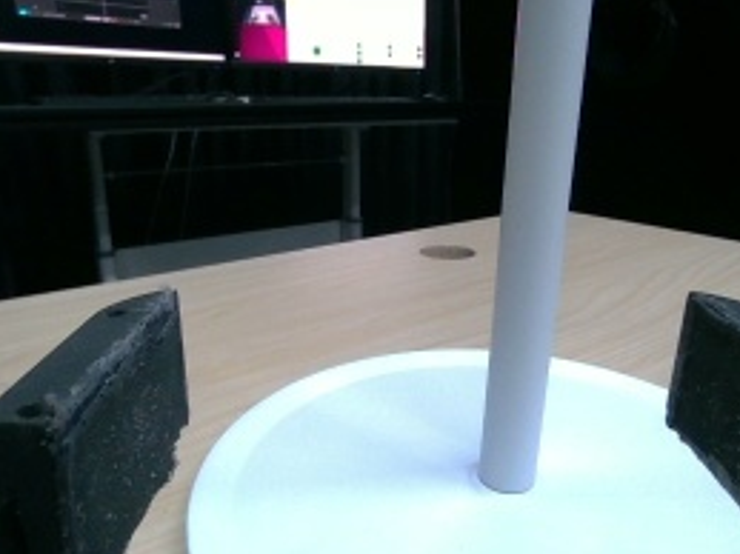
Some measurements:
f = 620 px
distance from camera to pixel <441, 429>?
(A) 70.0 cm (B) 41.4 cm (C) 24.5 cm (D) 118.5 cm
C

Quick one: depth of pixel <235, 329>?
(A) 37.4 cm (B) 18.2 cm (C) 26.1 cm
A

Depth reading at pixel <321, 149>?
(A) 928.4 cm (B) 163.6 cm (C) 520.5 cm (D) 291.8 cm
B

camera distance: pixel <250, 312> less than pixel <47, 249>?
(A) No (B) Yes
B

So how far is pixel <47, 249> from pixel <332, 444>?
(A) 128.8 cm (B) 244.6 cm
A

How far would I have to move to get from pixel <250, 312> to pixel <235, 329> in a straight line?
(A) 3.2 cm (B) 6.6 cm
A

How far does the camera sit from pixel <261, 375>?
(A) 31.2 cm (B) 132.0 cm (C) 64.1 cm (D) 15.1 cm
A

